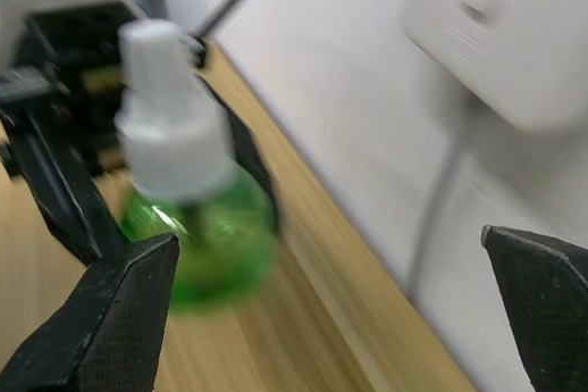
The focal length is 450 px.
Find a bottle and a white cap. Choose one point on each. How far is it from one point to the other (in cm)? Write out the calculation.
Bottle: at (191, 192), depth: about 11.7 cm
White cap: at (176, 142), depth: about 10.6 cm
Offset in the image plane: about 1.2 cm
Depth offset = 11.7 - 10.6 = 1.1 cm
Distance = sqrt(offset in the image plane^2 + depth offset^2) = sqrt(1.2^2 + 1.1^2) = 1.6 cm
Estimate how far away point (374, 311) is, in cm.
28.1
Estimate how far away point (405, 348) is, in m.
0.265
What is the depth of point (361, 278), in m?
0.298
